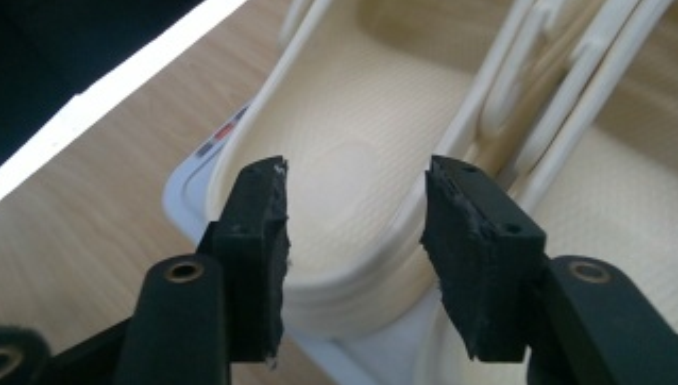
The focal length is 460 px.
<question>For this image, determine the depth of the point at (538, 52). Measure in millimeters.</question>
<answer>150 millimeters</answer>
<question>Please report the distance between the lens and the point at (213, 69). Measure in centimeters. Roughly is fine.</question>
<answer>49 centimeters</answer>
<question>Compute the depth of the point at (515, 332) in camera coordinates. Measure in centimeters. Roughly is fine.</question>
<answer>8 centimeters</answer>
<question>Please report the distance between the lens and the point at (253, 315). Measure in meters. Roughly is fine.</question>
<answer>0.08 meters</answer>
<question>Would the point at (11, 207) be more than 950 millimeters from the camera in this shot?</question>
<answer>no</answer>
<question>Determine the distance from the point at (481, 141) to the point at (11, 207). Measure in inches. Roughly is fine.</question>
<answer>19 inches</answer>
